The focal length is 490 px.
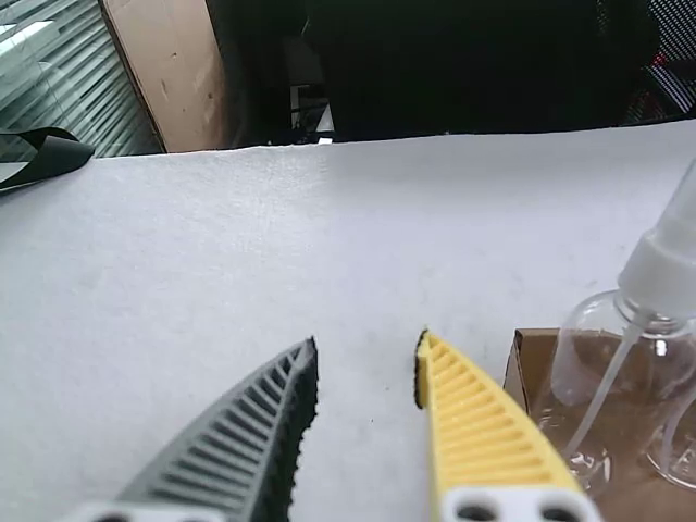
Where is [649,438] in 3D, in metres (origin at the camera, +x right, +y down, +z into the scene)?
(0.111, 0.066, 0.181)

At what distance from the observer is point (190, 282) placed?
1.083 feet

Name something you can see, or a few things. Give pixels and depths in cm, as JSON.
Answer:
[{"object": "capped bottle", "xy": [636, 327], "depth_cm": 15.0}, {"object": "brown panel", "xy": [169, 71], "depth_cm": 98.3}]

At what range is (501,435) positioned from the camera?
0.094 m

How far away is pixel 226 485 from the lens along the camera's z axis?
8.2cm

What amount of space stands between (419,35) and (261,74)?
1124 mm

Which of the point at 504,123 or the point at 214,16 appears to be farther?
the point at 214,16

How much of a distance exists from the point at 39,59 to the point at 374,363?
2.297ft

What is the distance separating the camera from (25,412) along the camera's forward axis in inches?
10.48

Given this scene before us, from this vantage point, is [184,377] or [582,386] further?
[184,377]

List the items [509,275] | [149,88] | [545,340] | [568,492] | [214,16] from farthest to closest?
[214,16], [149,88], [509,275], [545,340], [568,492]

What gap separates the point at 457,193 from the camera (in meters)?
0.374

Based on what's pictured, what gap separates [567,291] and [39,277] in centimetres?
35.3

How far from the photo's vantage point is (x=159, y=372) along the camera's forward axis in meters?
0.277

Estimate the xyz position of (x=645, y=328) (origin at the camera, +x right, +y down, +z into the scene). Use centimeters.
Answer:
(9.0, 2.1, 14.9)

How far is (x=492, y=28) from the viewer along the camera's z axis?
0.471 metres

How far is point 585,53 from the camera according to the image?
47.4 cm

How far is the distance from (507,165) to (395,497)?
0.275m
